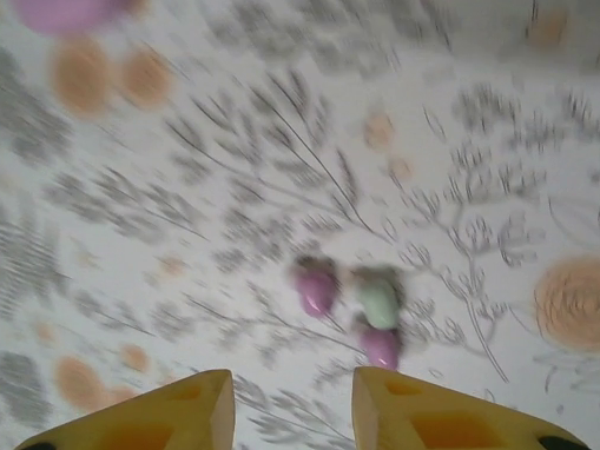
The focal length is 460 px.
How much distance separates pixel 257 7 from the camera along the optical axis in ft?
0.645

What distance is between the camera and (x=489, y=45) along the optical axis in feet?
0.558

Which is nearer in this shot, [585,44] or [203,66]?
[585,44]

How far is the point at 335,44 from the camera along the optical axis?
0.189 metres

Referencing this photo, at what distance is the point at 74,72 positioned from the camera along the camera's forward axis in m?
0.239

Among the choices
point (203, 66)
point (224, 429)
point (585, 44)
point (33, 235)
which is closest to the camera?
point (224, 429)

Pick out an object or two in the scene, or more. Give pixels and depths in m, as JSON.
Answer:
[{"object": "wireless bluetooth earbuds", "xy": [378, 303], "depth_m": 0.201}]

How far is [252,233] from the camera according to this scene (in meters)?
0.225

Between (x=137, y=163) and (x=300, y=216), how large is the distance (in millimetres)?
93

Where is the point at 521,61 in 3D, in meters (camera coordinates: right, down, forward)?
(0.081, -0.060, 0.168)

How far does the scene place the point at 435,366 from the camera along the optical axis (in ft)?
0.683

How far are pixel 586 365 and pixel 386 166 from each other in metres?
0.113

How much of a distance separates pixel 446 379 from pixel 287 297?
0.081m

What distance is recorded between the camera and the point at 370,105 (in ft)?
0.625

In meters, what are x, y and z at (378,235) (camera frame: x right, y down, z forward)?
(0.034, 0.004, 0.203)

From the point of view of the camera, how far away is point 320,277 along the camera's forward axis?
0.210 metres

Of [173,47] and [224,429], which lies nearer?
[224,429]

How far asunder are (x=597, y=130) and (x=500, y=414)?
13.6 cm
